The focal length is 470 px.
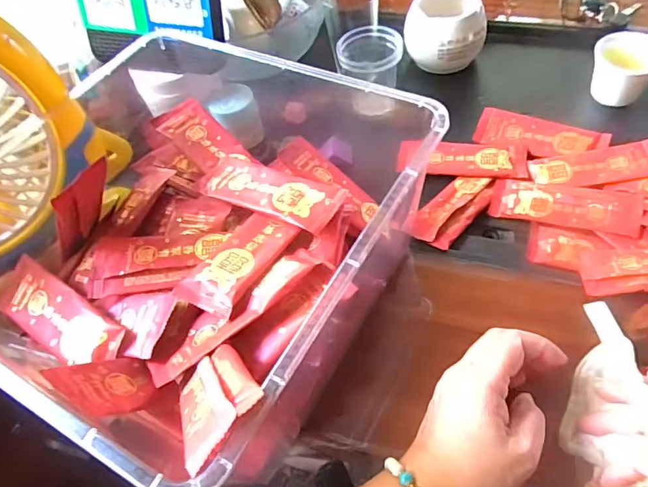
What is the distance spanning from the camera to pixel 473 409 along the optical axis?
283 mm

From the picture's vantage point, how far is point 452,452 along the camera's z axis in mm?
278

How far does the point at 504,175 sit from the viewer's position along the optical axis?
488 mm

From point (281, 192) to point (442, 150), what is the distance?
0.223 m

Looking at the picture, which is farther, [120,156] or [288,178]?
[120,156]

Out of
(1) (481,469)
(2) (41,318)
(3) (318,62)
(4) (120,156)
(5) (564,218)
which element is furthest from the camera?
(3) (318,62)

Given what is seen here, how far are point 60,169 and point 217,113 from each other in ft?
0.520

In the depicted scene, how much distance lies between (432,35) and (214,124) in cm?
29.0

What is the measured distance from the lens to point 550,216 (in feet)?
1.459

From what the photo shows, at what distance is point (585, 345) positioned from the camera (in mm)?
362

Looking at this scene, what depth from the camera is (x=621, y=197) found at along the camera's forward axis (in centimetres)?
43.5

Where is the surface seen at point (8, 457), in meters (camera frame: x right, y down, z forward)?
(-0.463, 0.317, 0.712)

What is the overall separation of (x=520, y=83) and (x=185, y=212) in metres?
0.456

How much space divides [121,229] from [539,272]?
14.41 inches

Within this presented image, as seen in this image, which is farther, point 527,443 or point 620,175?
point 620,175

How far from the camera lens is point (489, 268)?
42.1 cm

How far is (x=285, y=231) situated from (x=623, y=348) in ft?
0.898

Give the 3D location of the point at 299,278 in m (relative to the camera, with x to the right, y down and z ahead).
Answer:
(-0.017, 0.025, 0.332)

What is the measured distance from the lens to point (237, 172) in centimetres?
42.9

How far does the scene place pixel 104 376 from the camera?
31.3cm

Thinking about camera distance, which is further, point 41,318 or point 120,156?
point 120,156

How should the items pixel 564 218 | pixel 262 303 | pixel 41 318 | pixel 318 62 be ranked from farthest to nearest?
1. pixel 318 62
2. pixel 564 218
3. pixel 41 318
4. pixel 262 303

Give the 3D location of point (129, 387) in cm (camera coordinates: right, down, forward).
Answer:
(-12.7, 9.5, 31.4)
